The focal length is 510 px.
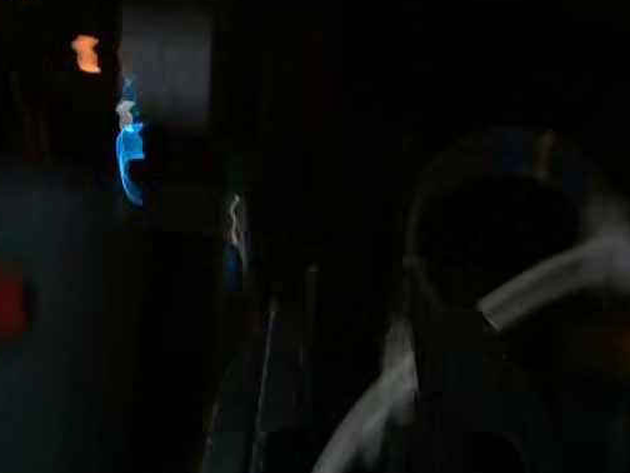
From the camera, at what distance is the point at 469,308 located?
92 mm

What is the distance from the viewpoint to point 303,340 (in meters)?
0.085

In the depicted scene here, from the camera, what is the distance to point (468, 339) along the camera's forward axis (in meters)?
0.084

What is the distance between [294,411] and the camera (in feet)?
0.236

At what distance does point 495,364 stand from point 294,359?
31 millimetres

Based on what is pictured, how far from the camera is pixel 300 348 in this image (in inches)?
3.26

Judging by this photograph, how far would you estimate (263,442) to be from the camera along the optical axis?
6.8 cm

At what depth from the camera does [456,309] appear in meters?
0.090

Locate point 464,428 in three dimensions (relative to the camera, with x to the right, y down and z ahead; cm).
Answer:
(2.0, 2.6, 7.1)

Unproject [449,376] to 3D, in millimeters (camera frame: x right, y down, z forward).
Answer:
(20, 21, 78)

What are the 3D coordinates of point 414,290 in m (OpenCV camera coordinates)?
(0.020, 0.011, 0.102)

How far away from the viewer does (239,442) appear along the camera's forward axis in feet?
0.225

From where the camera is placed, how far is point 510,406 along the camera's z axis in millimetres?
72

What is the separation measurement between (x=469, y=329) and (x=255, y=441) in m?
0.039

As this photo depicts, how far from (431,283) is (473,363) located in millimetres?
22
